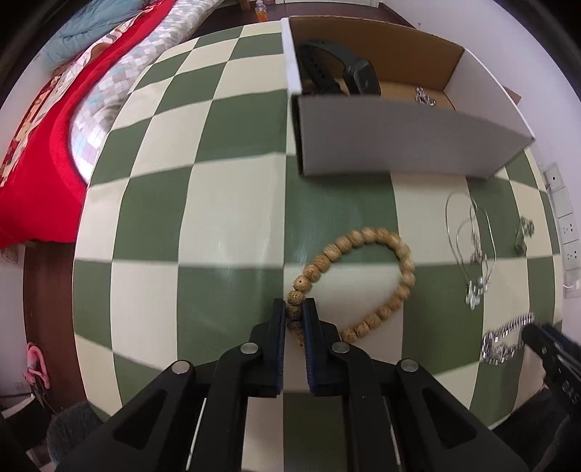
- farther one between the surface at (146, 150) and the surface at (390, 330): the surface at (146, 150)
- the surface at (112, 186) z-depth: 16.2 centimetres
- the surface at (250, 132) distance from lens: 15.9 centimetres
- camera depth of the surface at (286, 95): 16.7 centimetres
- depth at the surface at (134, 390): 12.0 centimetres
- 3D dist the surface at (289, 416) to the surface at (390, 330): 8.6 centimetres
